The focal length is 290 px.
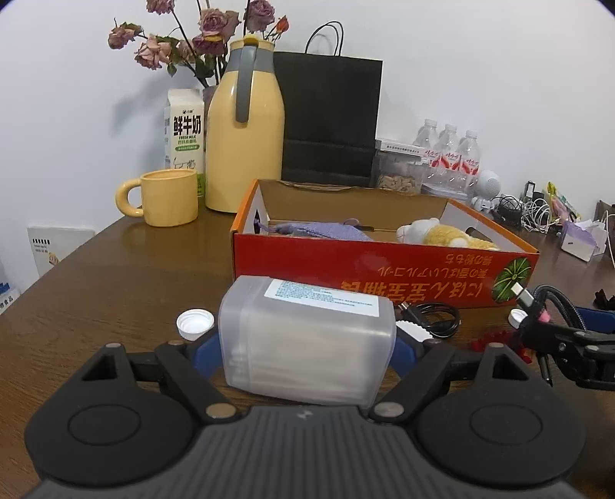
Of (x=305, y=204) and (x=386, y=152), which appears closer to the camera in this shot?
(x=305, y=204)

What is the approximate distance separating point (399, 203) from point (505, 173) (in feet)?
1.766

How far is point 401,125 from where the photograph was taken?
64.6cm

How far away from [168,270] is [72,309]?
0.117m

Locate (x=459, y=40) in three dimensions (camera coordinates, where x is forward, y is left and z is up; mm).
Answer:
(527, -420, 588)

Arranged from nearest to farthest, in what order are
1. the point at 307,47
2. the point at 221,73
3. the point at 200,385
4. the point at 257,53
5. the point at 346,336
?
the point at 200,385 → the point at 346,336 → the point at 257,53 → the point at 221,73 → the point at 307,47

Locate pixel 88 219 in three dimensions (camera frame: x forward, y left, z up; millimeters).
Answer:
(736, 707, 122)

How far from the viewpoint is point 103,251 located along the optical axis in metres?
0.312

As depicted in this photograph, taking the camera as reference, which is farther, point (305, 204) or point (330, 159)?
point (330, 159)

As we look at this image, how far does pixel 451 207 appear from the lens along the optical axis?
43.2cm

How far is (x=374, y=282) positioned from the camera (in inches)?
9.29

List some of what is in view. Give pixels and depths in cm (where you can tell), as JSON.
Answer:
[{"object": "black cable", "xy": [434, 317]}, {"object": "red cardboard box", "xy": [384, 276], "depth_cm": 23.4}, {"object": "plush toy", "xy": [446, 234], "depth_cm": 26.8}, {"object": "translucent plastic container", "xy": [308, 338], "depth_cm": 11.8}, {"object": "purple pouch", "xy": [319, 230]}, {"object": "white bottle cap", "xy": [195, 323], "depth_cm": 20.2}]

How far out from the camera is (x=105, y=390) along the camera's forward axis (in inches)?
2.20

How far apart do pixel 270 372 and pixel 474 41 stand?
90.9 centimetres

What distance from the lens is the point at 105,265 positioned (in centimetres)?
28.4

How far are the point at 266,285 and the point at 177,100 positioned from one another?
0.518 metres

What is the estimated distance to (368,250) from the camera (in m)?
0.221

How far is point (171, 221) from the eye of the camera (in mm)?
402
